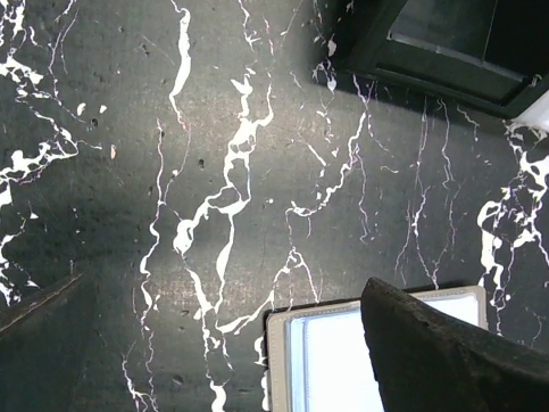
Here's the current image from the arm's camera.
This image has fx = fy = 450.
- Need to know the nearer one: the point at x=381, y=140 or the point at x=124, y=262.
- The point at x=124, y=262
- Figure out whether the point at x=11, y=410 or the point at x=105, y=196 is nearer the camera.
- The point at x=11, y=410
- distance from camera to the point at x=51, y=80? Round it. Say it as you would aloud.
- Twenty-three centimetres
